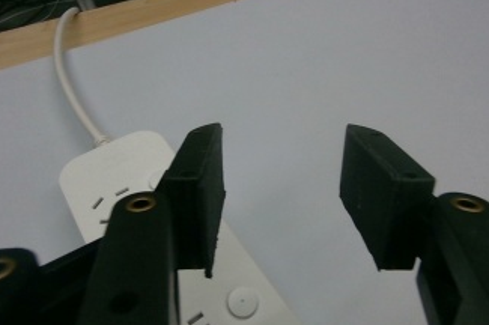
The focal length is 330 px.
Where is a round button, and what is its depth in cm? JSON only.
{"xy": [242, 303], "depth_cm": 15.4}
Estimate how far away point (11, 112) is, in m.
0.267
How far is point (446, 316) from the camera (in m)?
0.068
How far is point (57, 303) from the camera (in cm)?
6.7
